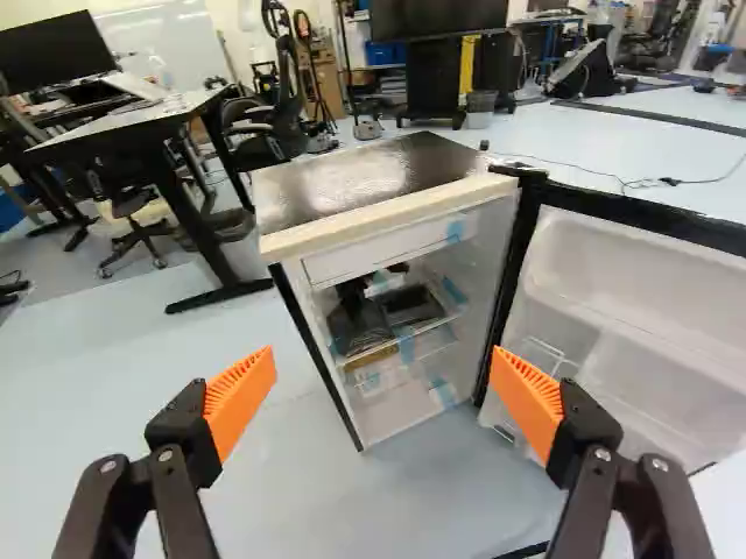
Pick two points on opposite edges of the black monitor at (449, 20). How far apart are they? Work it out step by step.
Actual size ≈ 151.8 cm
Endpoints: (371, 20), (505, 20)
Apparent size = 505 - 371 = 134 px
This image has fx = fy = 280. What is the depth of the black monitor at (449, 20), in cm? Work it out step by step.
Depth = focal length × actual size / apparent size = 280 × 151.8 / 134 = 317.2 cm
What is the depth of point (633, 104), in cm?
361.2
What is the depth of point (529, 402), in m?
0.135
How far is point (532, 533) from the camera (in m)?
0.713
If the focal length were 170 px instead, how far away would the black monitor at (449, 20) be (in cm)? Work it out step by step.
Depth = focal length × actual size / apparent size = 170 × 151.8 / 134 = 192.6 cm
